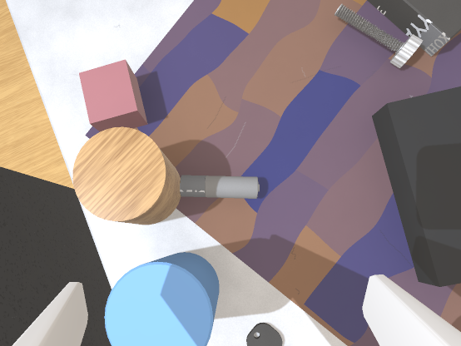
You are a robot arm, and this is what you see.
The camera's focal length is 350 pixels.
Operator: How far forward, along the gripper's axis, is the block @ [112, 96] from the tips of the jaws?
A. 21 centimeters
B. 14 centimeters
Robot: B
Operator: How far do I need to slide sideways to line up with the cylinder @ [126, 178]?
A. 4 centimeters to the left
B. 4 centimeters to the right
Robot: A
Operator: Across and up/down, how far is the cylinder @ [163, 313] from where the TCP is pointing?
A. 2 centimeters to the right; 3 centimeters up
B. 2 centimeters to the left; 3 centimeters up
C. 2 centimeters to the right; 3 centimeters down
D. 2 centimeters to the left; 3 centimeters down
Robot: D
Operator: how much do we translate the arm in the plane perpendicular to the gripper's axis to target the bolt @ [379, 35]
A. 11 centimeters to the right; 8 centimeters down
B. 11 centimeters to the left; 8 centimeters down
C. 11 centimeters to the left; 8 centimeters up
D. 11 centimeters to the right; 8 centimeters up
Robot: D
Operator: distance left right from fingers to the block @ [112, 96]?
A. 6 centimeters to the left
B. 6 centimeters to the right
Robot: A
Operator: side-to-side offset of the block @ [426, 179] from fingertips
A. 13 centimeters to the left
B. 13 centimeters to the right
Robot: B
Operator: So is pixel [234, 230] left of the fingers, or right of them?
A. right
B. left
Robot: A
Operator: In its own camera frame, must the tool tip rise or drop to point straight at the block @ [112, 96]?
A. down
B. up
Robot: B
